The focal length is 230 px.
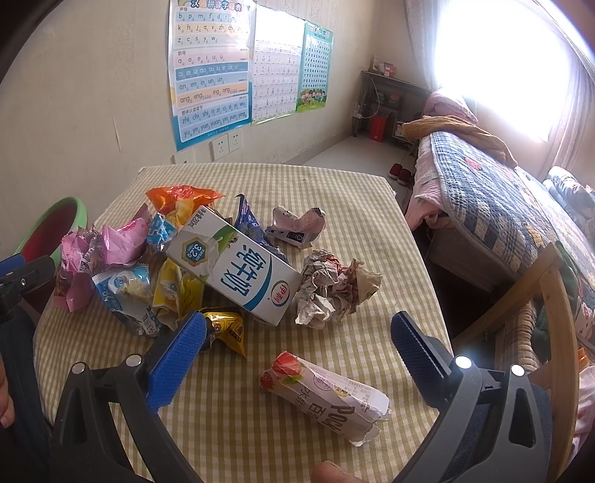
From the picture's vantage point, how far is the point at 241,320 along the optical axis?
0.603 feet

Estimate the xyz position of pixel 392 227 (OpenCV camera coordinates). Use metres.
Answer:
(0.147, -0.036, 0.334)

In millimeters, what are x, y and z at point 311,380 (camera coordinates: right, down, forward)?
(9, 88, 137)

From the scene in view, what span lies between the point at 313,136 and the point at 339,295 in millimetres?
1523

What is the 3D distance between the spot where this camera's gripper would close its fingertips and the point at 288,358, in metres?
0.044

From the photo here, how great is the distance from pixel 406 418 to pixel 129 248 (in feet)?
1.056

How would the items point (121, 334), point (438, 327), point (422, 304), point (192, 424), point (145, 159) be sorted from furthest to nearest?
point (145, 159)
point (422, 304)
point (438, 327)
point (121, 334)
point (192, 424)

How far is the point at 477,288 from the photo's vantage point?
0.419 m

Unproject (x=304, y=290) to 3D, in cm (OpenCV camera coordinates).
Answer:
(0.5, 3.1, 17.6)

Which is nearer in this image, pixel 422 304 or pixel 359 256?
pixel 422 304

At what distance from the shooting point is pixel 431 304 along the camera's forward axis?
0.777 ft

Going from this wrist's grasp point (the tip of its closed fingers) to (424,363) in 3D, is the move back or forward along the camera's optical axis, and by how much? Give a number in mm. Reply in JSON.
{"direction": "back", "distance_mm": 60}

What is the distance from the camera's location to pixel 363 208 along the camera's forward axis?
0.359 metres

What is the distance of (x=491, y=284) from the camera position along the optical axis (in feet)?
1.271

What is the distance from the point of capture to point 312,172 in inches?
17.12

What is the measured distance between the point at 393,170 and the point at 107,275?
5.500ft

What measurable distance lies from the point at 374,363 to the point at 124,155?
0.745 meters

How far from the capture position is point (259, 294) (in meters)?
0.183

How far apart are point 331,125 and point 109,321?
74.43 inches

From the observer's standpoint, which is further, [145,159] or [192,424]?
[145,159]

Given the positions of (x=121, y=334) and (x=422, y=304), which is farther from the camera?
(x=422, y=304)

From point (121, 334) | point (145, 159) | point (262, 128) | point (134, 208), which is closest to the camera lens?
point (121, 334)

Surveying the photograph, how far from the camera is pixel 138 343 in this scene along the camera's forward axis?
177 mm

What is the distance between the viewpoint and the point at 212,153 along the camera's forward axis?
0.794 m

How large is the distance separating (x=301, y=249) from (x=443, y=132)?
3.972 ft

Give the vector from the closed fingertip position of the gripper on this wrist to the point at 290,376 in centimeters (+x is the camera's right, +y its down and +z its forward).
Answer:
(-0.6, 5.0, 1.0)

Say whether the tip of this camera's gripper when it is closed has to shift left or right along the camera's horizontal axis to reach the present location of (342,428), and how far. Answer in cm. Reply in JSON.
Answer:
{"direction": "right", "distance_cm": 3.0}
